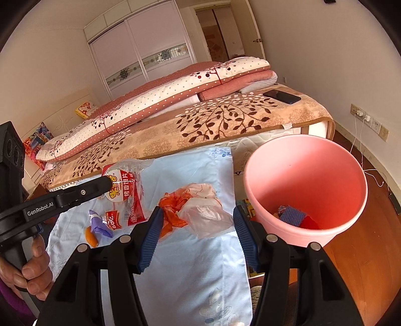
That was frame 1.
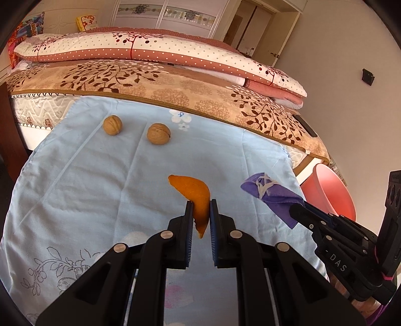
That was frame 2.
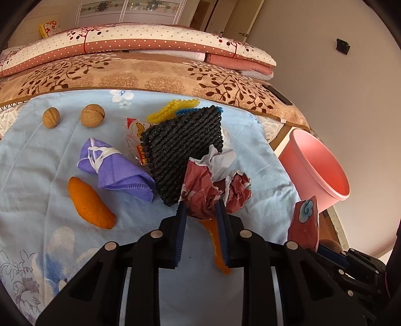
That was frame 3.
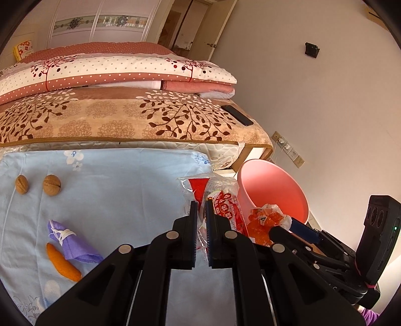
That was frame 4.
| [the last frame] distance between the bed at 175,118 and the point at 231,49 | 209.8cm |
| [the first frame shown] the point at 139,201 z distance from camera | 14.9cm |
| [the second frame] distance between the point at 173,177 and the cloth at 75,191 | 13.8cm |
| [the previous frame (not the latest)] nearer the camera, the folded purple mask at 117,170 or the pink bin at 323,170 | the folded purple mask |
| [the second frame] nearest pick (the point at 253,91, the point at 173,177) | the point at 173,177 |
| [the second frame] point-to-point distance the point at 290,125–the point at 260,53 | 292.2cm |
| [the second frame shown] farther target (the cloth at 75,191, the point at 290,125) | the point at 290,125 |
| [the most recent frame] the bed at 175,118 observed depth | 46.0cm |
